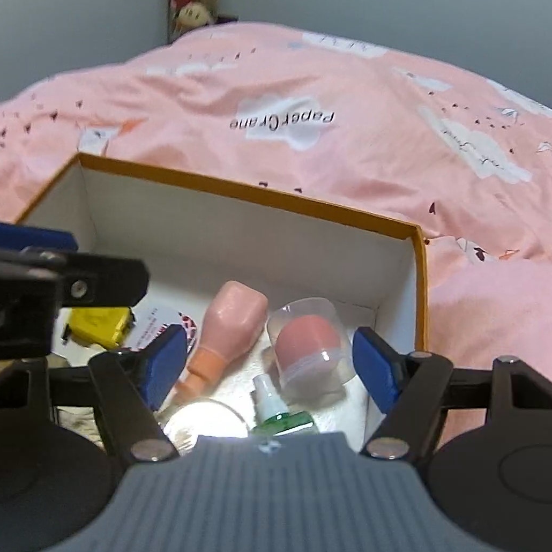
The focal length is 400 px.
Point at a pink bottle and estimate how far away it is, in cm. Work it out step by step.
Pixel: (234, 318)
Edges: (197, 396), (250, 288)
Span in pixels = sqrt((250 - 197)^2 + (396 - 288)^2) = 120 px
True span ≈ 9.5 cm
Depth = focal length * true span / span in pixels = 400 * 9.5 / 120 = 31.7 cm
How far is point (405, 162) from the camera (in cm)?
51.9
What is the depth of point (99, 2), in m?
1.44
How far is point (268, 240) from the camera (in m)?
0.33
